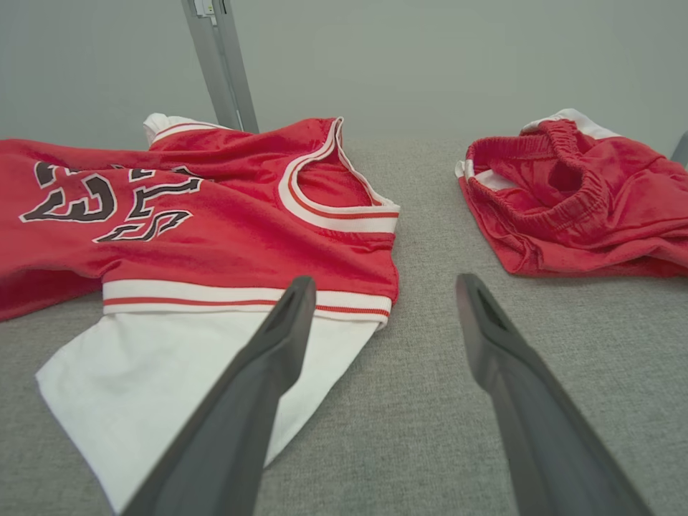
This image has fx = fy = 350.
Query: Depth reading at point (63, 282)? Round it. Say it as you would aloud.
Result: Twenty-two centimetres
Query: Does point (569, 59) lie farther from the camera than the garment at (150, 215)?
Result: Yes
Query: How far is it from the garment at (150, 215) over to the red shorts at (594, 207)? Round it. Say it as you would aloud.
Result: Twenty-eight centimetres
